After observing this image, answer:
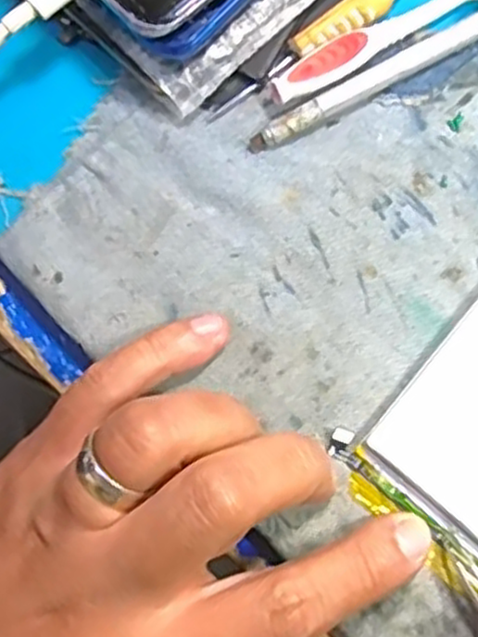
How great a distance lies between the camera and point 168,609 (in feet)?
0.63

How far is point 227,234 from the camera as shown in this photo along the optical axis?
0.765 ft

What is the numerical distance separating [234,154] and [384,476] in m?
0.11

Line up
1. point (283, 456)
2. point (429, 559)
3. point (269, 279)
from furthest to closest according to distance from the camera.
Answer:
1. point (269, 279)
2. point (429, 559)
3. point (283, 456)

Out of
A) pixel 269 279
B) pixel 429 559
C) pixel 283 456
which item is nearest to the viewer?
pixel 283 456

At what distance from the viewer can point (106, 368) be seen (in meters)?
0.21

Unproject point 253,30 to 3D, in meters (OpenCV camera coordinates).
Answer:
(0.004, -0.094, 0.232)

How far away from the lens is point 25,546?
204mm

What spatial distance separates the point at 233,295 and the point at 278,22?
0.09 metres

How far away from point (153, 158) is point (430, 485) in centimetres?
13.4

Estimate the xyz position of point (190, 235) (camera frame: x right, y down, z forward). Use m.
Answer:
(-0.015, -0.027, 0.234)

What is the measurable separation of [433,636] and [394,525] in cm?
3.3

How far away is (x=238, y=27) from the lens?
0.23m

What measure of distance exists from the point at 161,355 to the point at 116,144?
0.08 metres

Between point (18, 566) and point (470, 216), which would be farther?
point (470, 216)

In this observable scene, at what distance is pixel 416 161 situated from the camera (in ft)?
0.76

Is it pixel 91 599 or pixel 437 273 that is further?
pixel 437 273

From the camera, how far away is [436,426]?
0.21 meters

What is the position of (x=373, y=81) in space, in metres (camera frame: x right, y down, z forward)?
(0.044, -0.079, 0.232)

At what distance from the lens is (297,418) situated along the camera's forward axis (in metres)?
0.22

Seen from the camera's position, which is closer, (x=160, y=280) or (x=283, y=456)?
(x=283, y=456)

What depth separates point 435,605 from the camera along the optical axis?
0.680 ft

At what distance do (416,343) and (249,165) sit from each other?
0.08 meters
